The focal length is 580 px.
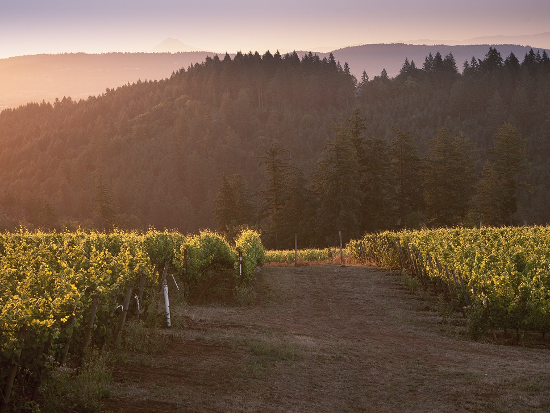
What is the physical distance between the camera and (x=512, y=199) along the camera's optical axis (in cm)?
6951

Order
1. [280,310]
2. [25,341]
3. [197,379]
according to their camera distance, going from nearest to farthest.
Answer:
[25,341], [197,379], [280,310]

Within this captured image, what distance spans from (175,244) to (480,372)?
1450 centimetres

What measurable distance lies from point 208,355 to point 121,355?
2.02 m

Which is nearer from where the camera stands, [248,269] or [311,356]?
[311,356]

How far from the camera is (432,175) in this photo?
65192 mm

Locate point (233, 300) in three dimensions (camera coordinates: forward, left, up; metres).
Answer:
(21.60, 1.52, -3.46)

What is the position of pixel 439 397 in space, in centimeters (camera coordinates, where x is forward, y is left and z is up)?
(1082, -309, -359)

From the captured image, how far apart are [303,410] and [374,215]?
5509 cm

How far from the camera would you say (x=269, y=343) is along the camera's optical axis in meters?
14.1

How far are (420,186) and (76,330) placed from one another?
60246mm

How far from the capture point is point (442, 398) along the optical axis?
1075 centimetres

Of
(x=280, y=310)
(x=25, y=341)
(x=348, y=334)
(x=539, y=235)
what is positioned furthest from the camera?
(x=539, y=235)

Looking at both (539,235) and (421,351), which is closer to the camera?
(421,351)

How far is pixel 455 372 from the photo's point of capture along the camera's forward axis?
12.4m

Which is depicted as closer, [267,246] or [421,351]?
[421,351]

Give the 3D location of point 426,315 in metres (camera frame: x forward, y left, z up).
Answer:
(20.01, -5.29, -3.79)

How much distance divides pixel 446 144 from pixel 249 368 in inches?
2263

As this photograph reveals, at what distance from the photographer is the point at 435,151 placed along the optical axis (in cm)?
6440

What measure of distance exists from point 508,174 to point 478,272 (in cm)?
5791

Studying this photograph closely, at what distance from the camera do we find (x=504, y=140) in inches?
2806

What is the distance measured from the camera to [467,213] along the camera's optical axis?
211ft

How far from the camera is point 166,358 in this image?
489 inches
